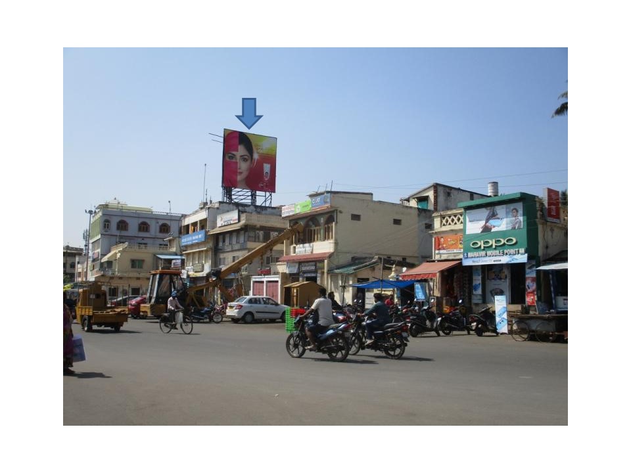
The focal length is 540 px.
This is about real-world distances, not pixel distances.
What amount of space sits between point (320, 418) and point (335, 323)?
22.1 ft

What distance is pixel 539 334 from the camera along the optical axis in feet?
60.5

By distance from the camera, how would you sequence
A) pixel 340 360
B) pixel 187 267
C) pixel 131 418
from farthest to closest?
pixel 187 267
pixel 340 360
pixel 131 418

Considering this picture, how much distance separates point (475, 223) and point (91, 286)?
690 inches

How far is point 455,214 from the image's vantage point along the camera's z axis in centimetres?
2762

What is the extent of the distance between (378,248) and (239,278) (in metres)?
11.1

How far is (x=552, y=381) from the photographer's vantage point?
378 inches

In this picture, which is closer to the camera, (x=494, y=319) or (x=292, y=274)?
(x=494, y=319)

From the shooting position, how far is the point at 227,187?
49719 millimetres

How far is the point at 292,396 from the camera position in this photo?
7617 mm

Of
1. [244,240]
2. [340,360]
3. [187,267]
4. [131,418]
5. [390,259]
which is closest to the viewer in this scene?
[131,418]

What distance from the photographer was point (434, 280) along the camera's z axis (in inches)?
1081

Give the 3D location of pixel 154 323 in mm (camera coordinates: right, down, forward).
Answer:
(-8718, 4724, 29203)

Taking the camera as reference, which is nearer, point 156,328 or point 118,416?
point 118,416

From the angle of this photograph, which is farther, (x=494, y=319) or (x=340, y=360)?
(x=494, y=319)

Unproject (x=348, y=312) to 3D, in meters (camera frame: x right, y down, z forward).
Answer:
(1.31, 3.00, 21.25)

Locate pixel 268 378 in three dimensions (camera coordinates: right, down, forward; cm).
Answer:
(-82, 248, 940)

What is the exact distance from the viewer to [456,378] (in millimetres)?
9867

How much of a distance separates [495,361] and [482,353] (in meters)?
1.93

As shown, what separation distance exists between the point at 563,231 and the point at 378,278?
1175 cm

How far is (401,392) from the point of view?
26.7 feet

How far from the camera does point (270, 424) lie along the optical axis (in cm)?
602

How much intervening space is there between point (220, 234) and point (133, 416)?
44323 millimetres
